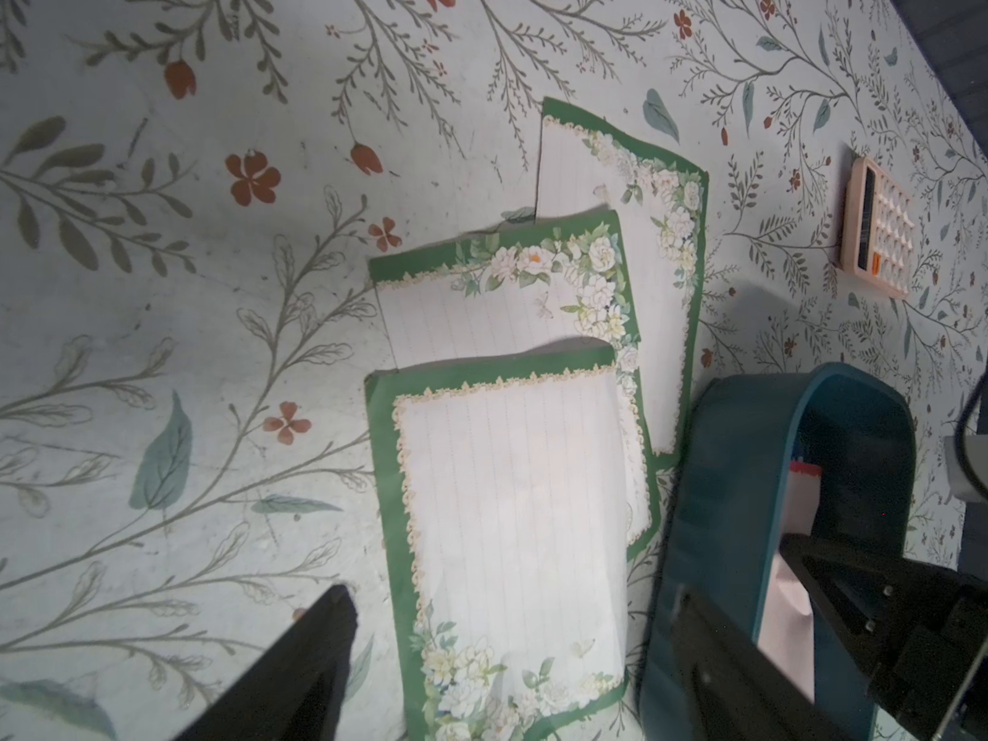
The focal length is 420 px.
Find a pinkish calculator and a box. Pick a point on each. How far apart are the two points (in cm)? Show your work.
Pinkish calculator: at (877, 231), depth ≈ 33.4 cm
Box: at (727, 481), depth ≈ 22.1 cm
Offset in the image plane ≈ 24.1 cm
Depth offset = 33.4 - 22.1 = 11.3 cm
Straight-line distance = sqrt(offset in the image plane^2 + depth offset^2) = sqrt(24.1^2 + 11.3^2) = 26.6 cm
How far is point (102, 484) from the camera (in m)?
0.125
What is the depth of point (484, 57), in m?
0.177
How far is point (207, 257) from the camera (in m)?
0.135
